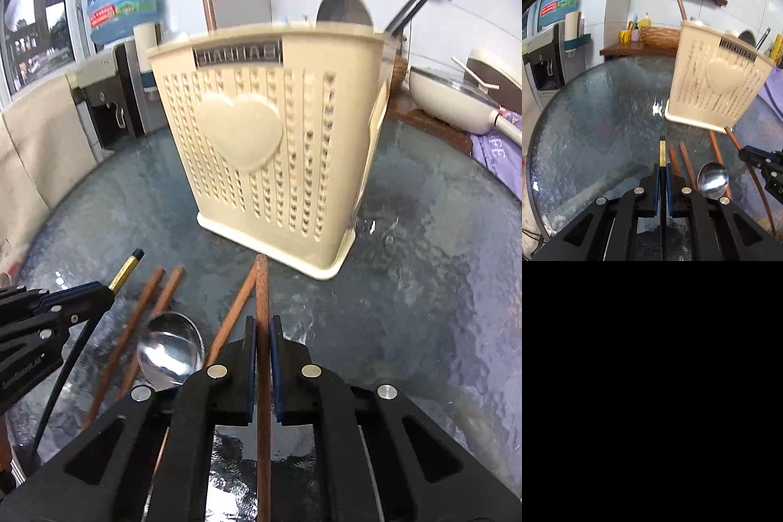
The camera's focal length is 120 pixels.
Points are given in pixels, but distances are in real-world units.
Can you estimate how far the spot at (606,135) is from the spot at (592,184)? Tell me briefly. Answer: Roughly 7.7cm.
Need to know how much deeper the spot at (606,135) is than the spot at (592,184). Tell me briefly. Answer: It's 5.1cm farther away.
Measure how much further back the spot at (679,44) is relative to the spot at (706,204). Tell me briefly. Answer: The spot at (679,44) sits 5.8cm further back.
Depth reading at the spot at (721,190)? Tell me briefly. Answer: The spot at (721,190) sits about 11.9cm away.
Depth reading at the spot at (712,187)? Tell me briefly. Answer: Its depth is about 11.8cm.
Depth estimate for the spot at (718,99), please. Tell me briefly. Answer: It's 15.9cm away.
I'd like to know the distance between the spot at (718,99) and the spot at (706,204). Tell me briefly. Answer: Roughly 14.9cm.
